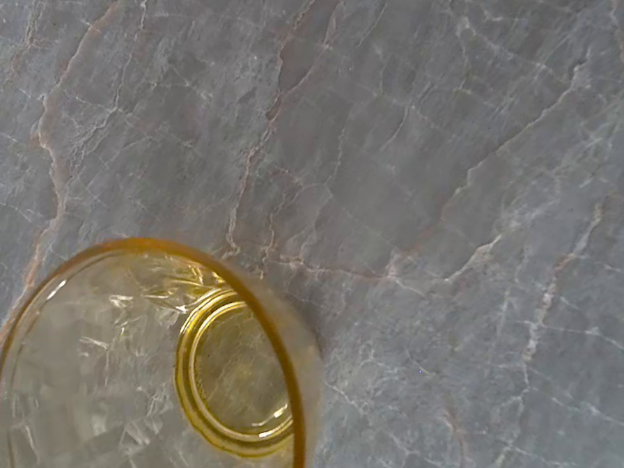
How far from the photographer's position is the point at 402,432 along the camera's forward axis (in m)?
0.181

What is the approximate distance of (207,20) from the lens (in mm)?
216

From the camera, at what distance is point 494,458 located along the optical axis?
0.572ft

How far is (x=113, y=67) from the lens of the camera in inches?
8.78

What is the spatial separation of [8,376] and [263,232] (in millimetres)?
109

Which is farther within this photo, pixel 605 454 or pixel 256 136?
pixel 256 136

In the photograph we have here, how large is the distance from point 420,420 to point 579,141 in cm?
11.1

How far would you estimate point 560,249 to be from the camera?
0.178m

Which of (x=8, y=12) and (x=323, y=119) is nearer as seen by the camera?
(x=323, y=119)

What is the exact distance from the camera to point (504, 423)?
0.175 metres

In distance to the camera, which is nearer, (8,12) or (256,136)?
(256,136)

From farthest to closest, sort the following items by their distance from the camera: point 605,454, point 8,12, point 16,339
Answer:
point 8,12, point 605,454, point 16,339

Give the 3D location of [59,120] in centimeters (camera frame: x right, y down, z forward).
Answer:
(-12.9, -5.4, 22.6)

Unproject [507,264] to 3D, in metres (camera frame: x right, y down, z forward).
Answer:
(0.070, 0.011, 0.181)

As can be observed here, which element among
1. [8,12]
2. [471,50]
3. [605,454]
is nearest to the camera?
[605,454]

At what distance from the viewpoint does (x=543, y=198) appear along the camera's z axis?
18.1 cm

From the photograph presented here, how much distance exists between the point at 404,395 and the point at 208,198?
112mm

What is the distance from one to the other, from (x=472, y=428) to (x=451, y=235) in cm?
6.6

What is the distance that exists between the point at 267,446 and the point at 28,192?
166 millimetres

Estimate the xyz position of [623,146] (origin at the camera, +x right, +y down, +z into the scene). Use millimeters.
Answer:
(107, -28, 178)

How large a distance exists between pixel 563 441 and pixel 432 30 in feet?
0.493

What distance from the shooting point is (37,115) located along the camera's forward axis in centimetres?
22.9

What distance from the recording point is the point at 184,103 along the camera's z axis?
21.3cm
